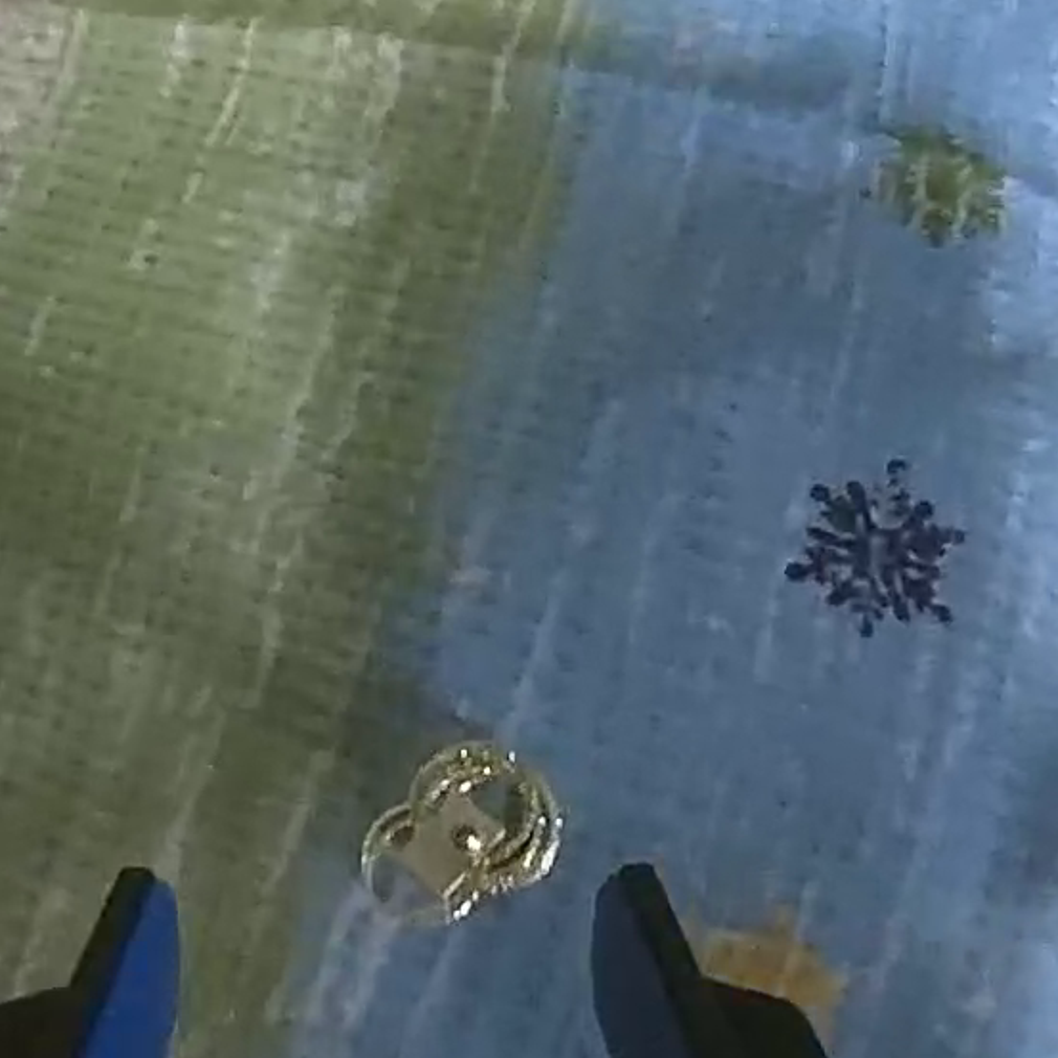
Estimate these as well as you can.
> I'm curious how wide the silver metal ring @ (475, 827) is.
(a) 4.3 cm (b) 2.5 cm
(b)
